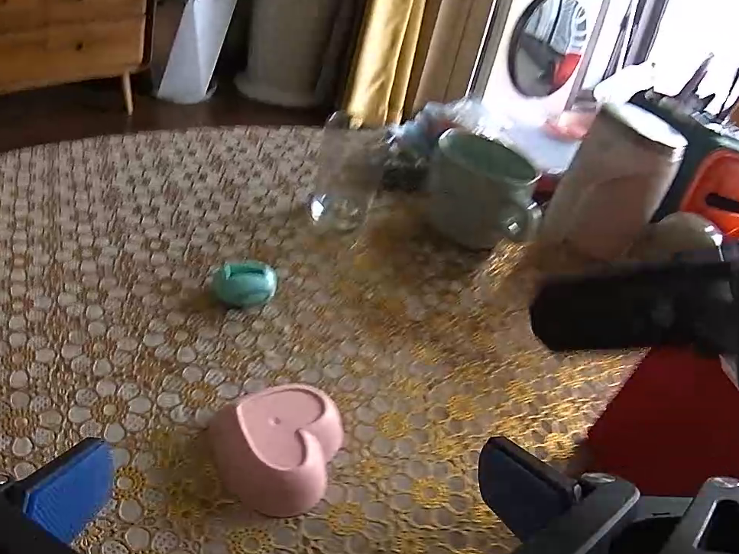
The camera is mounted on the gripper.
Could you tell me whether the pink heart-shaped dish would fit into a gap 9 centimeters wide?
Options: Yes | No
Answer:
Yes
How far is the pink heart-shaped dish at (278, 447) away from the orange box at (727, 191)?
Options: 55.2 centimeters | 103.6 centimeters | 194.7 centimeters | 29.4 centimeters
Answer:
55.2 centimeters
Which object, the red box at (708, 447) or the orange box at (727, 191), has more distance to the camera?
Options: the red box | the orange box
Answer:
the orange box
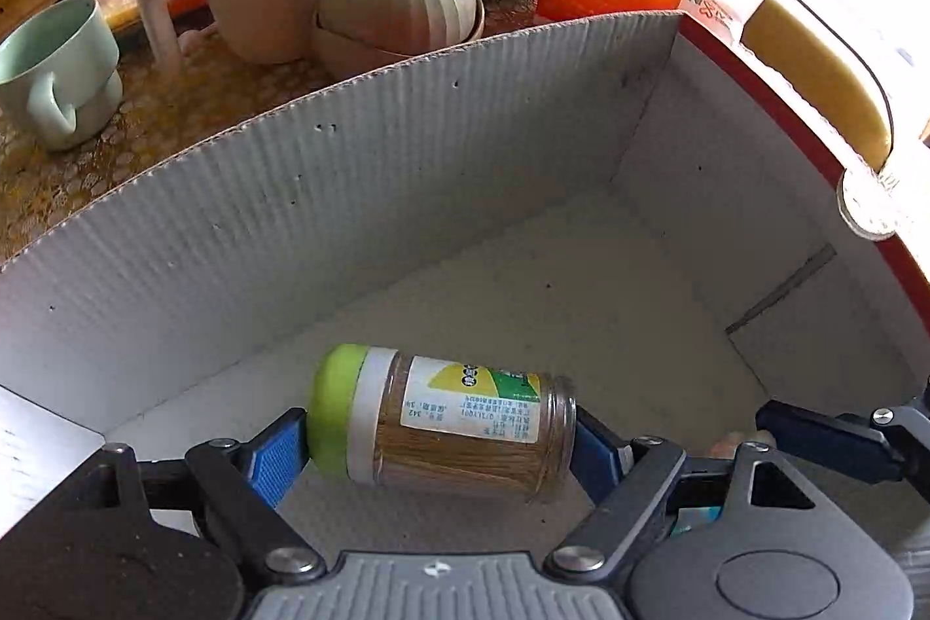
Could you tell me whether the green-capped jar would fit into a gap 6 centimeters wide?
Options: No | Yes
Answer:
Yes
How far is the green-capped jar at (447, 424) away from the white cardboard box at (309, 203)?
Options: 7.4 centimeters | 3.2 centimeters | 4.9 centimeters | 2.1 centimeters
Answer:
7.4 centimeters
